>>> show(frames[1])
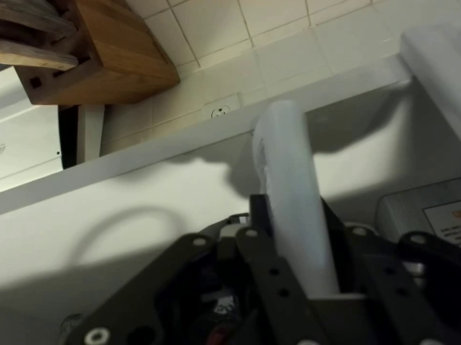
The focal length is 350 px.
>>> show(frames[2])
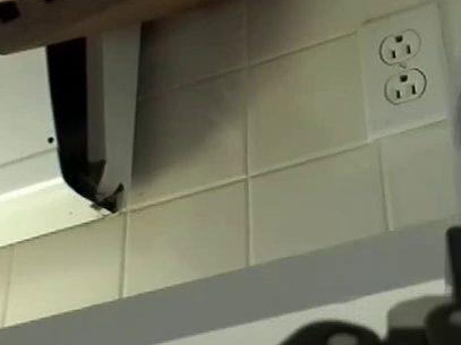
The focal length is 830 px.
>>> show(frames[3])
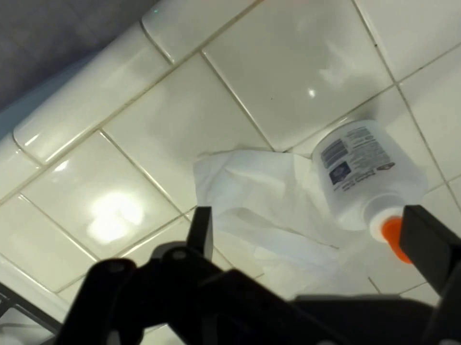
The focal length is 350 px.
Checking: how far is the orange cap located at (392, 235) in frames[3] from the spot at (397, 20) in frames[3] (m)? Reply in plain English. Around 0.162m.
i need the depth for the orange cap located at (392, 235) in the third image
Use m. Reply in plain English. 0.209m.
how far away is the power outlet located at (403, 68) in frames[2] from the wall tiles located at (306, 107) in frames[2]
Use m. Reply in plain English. My estimate is 0.085m.
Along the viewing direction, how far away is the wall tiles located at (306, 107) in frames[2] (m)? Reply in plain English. Its depth is about 0.673m.
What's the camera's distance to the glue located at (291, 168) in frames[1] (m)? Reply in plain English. Its depth is about 0.135m.
